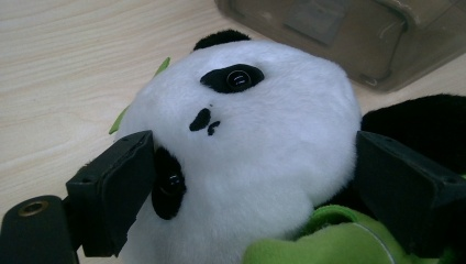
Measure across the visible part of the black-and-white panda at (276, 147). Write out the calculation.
Real size ≈ 7.2 cm
Edges: (158, 147), (355, 147)
Apparent size = 355 - 158 = 197 px
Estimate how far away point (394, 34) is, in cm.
24.5
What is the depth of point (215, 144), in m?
0.077
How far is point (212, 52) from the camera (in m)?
0.105
